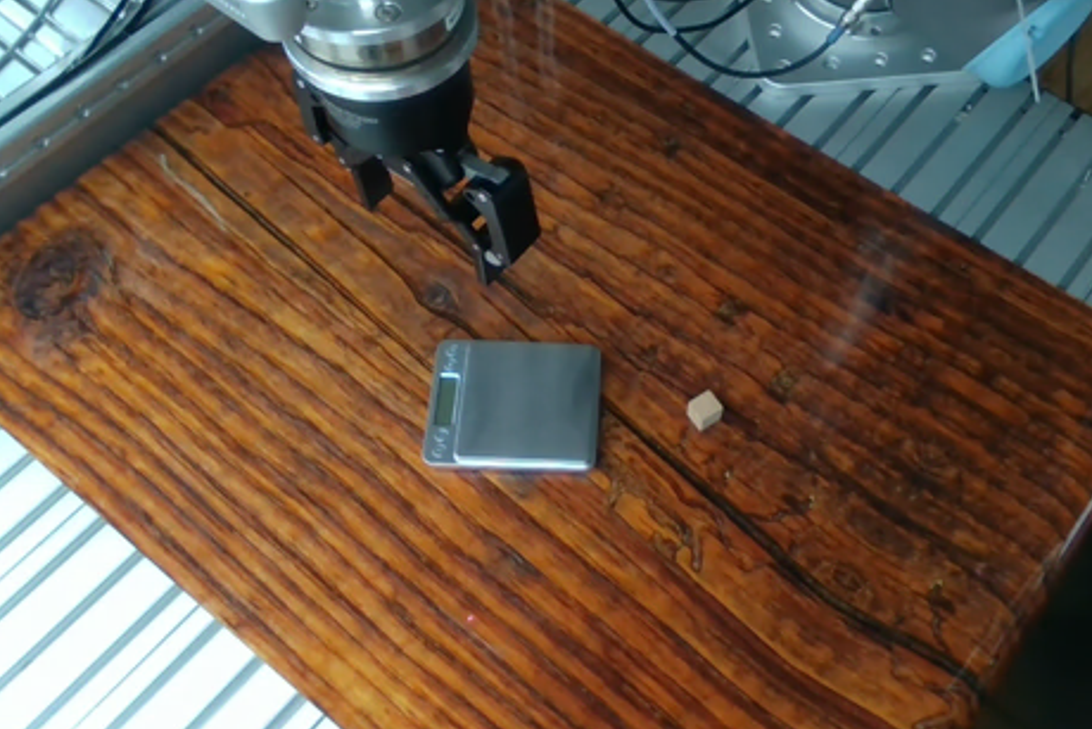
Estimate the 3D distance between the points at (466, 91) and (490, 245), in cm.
9.0
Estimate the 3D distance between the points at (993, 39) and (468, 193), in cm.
49.4
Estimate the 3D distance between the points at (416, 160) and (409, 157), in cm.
0.4
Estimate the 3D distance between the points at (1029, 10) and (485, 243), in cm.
50.4
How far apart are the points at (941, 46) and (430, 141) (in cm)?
54.8
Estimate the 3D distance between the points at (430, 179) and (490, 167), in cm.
3.9
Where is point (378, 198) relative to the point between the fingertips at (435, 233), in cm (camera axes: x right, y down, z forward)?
-3.6, -2.2, 1.1
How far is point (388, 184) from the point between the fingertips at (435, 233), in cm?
4.5
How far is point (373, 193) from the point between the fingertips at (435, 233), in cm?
4.5
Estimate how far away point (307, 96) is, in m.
0.589
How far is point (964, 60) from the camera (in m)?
0.906
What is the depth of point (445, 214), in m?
0.575
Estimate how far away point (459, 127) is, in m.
0.540
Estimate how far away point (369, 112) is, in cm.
50.6
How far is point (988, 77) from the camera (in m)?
0.895
